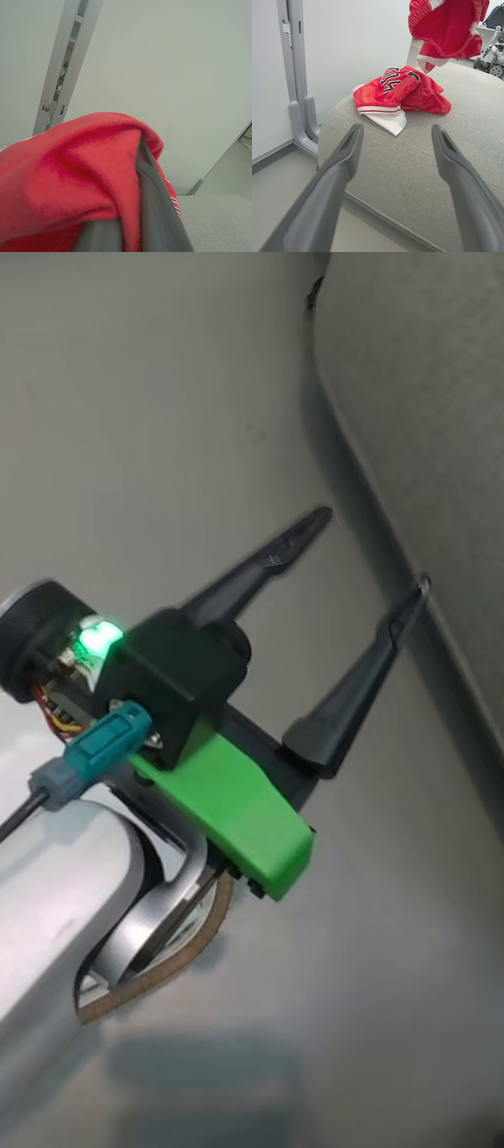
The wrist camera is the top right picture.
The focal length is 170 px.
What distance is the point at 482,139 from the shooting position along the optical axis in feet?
1.22

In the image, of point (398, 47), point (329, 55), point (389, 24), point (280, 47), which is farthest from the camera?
point (398, 47)

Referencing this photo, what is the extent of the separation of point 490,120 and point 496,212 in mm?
482

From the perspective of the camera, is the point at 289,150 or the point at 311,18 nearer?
the point at 311,18

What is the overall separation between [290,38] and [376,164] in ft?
1.58

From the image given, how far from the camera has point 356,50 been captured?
819 mm

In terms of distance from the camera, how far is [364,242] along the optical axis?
0.49 m

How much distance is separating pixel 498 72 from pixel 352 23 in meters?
2.87

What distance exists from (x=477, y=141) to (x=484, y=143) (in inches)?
0.61

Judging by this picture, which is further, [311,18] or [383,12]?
[383,12]

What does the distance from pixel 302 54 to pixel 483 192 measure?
0.68 meters

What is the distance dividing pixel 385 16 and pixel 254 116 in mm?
795

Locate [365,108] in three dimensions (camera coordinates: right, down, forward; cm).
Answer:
(-2.7, -4.0, 39.0)

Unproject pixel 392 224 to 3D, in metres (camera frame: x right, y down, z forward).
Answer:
(0.040, 0.268, 0.465)

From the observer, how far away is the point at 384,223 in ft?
1.77

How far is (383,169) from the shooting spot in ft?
1.26

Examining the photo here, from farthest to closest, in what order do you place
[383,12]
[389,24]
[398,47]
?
[398,47] → [389,24] → [383,12]

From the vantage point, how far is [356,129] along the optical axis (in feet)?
0.33

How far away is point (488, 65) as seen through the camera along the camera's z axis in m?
2.78

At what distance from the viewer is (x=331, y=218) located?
0.222ft

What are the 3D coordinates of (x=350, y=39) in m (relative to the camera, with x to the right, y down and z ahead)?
(-0.123, -0.384, 0.754)

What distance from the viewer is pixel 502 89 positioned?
2.506 ft

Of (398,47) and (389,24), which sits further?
(398,47)
